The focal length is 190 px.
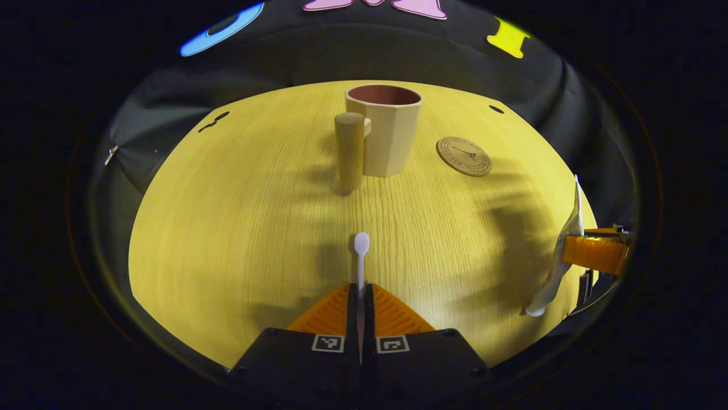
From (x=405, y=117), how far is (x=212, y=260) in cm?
26.7

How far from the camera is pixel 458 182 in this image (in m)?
0.206

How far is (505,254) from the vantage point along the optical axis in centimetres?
15.6

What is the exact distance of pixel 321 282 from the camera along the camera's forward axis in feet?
0.489

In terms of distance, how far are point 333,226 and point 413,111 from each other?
14.5 centimetres

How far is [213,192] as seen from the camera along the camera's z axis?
20.1 cm

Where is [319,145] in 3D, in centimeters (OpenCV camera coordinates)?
(-6.2, -10.5, 24.1)

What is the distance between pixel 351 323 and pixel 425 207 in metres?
0.149

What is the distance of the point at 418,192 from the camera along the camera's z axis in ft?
0.650

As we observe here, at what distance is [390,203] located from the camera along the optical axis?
0.191m

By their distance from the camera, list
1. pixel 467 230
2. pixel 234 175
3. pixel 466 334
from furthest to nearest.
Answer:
1. pixel 234 175
2. pixel 467 230
3. pixel 466 334

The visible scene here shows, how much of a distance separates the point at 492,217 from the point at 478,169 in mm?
86

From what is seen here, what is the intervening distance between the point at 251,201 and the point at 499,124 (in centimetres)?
52.9

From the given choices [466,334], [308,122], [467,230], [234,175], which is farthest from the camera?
[308,122]

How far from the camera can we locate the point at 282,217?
0.182 m

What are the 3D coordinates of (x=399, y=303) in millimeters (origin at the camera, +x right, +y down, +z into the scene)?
(25, 72, 107)

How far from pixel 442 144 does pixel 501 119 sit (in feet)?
1.025

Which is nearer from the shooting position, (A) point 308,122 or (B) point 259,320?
(B) point 259,320

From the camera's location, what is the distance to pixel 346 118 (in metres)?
0.114

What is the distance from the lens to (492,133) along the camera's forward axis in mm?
276

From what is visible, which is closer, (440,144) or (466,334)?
(466,334)

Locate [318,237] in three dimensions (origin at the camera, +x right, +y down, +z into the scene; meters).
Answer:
(-0.043, 0.030, 0.172)

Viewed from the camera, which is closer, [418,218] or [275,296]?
[275,296]
